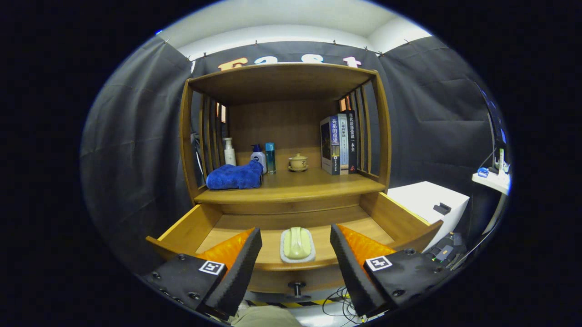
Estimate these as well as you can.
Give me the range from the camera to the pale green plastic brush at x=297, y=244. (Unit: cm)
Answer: I'd say 29.4 cm.
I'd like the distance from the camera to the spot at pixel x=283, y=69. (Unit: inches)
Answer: The camera is 12.8 in from the spot at pixel x=283, y=69.
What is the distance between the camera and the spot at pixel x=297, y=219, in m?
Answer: Estimated at 0.461 m.
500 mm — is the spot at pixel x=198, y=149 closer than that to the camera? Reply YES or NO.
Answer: NO.
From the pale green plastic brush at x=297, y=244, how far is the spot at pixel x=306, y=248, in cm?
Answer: Close to 2.3 cm.
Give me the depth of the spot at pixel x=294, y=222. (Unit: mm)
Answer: The spot at pixel x=294, y=222 sits about 441 mm away.
